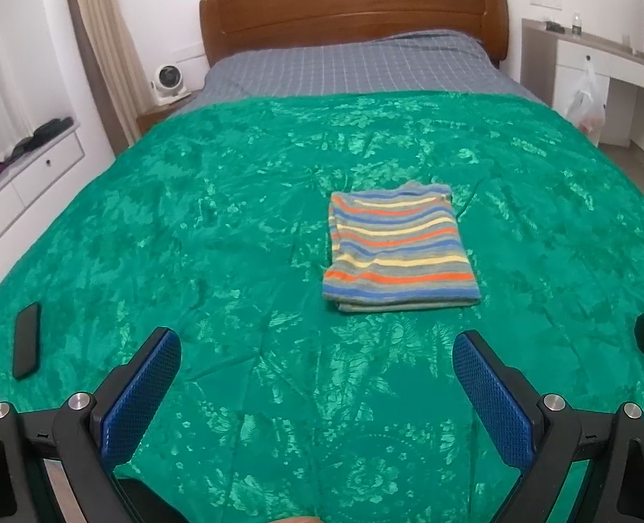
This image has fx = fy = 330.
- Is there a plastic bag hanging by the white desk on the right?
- Yes, there is.
- Depth difference? the spot at x=313, y=147 vs. the spot at x=130, y=259. Round it. Use a full sentence.
- From the camera, the spot at x=313, y=147 is more distant than the spot at x=130, y=259 by 22 cm.
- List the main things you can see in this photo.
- Bed, green cover, folded striped cloth, wooden headboard, dark flat object, white round-headed device, white furniture, plastic bag, gripper jaws
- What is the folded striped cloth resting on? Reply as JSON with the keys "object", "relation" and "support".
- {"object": "folded striped cloth", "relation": "on", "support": "green bedspread"}
- Depth estimate for the spot at x=407, y=90, please. Round it. Use a full sentence.
- The picture puts the spot at x=407, y=90 at a depth of 101 cm.
- The spot at x=536, y=190 vs the small striped garment at x=398, y=252: is the first one nearer the camera?
- No.
- Is the green bedspread at x=224, y=231 at a shallower depth than the wooden headboard at x=351, y=6?
- Yes.
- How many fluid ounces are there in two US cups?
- There are 16 US fluid ounces in two US cups.
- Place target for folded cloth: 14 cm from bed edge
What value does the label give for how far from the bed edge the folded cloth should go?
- 14 cm
